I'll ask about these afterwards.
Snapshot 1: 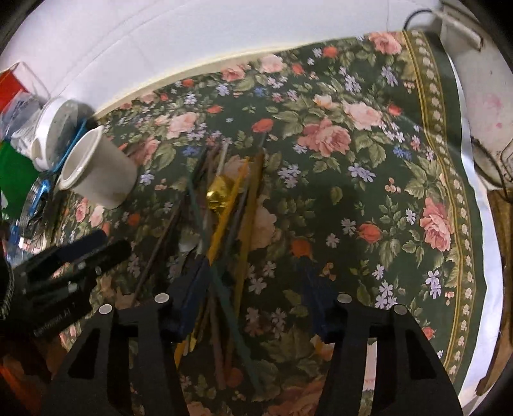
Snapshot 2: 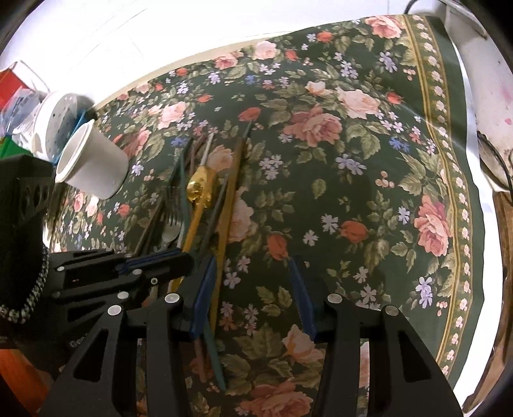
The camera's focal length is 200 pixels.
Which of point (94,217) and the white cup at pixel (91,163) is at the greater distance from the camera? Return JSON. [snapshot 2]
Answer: {"value": "point (94,217)"}
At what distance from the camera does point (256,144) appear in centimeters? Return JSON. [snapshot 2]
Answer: {"value_cm": 19.8}
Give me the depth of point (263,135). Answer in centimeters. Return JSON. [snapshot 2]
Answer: {"value_cm": 20.0}
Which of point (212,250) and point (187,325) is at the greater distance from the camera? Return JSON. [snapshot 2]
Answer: {"value": "point (212,250)"}
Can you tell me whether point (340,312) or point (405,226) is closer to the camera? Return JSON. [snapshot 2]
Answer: {"value": "point (340,312)"}
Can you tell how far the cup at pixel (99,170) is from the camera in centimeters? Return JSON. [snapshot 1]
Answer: {"value_cm": 18.7}
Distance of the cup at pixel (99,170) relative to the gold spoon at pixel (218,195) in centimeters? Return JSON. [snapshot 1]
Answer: {"value_cm": 15.8}
